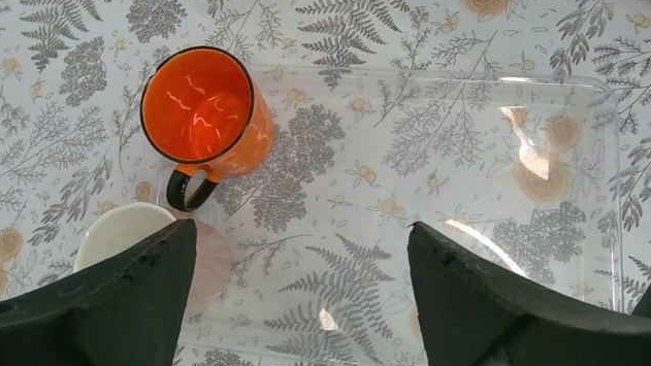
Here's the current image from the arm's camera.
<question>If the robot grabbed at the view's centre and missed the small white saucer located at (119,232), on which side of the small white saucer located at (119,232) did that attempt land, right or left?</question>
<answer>right</answer>
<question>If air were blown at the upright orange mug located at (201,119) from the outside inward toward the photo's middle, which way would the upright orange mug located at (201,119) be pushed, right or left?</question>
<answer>right</answer>
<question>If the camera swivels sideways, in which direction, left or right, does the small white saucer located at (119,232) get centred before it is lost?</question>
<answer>left</answer>
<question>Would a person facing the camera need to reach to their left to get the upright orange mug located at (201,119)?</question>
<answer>no</answer>
